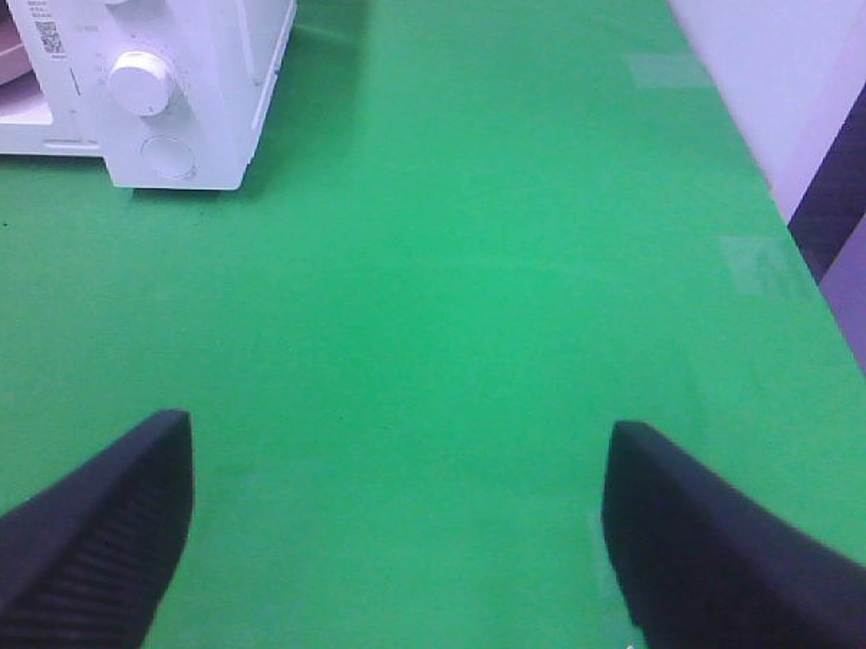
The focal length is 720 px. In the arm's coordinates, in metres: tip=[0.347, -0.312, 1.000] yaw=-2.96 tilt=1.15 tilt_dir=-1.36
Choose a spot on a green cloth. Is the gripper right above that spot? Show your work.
Green cloth: pixel (500, 240)
Where the gripper would land: below the image
Offset right in the image ~ 0.061 m
Offset up in the image ~ 0.312 m
Image right, in the arm's axes = (cos(yaw), sin(yaw)) = (cos(-2.96), sin(-2.96)) = (-0.984, -0.181)
Image up, in the arm's axes = (-sin(yaw), cos(yaw)) = (0.181, -0.984)
Move = offset right * image right + offset up * image up = 0.061 * (-0.984, -0.181) + 0.312 * (0.181, -0.984) = (-0.004, -0.318) m
New position = tip + move = (0.347, -0.312) + (-0.004, -0.318) = (0.343, -0.630) m
Distance to move = sqrt((-0.004)**2 + (-0.318)**2) = 0.318 m
Lined up (within 0.02 m)? 0.318 >= 0.02, so no
